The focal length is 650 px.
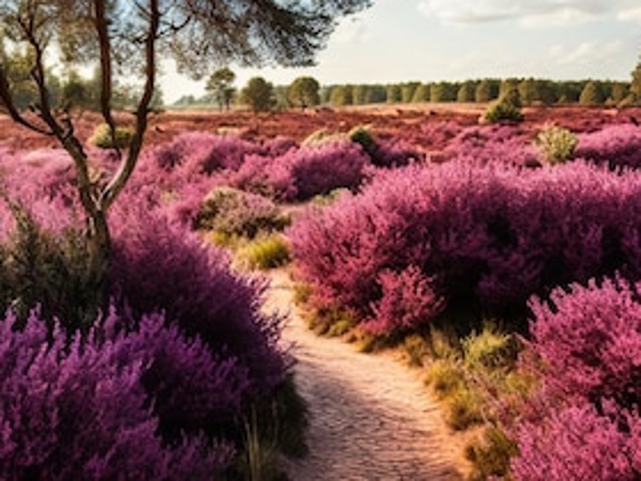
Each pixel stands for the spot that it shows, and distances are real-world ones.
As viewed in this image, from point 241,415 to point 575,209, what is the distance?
4594 millimetres

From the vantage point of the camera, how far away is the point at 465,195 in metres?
8.23

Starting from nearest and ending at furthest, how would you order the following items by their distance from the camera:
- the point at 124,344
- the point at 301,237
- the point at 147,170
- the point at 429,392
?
the point at 124,344 → the point at 429,392 → the point at 301,237 → the point at 147,170

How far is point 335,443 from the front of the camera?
5.63 metres

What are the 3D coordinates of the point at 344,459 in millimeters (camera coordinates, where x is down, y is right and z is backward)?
(1672, 163, -5378)

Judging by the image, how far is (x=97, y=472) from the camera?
2965mm

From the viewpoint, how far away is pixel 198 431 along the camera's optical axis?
4.54m

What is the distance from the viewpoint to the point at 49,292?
4.92m

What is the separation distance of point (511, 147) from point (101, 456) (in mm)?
24691

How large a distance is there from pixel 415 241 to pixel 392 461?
3088mm

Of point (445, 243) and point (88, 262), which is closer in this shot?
point (88, 262)

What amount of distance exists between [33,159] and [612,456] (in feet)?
79.8

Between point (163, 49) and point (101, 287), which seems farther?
point (163, 49)

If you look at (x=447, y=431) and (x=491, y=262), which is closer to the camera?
(x=447, y=431)

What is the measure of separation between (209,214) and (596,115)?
140ft

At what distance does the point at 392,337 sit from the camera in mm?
7647

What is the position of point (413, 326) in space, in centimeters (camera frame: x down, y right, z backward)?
(92, 100, -751)

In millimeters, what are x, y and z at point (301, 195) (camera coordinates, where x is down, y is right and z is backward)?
(-1215, -554, -17205)

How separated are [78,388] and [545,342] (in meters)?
3.54

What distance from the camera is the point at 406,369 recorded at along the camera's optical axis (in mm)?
7105

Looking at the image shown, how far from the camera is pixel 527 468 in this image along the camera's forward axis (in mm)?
4371

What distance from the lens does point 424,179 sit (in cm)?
834

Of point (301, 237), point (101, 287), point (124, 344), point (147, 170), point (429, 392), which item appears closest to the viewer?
point (124, 344)
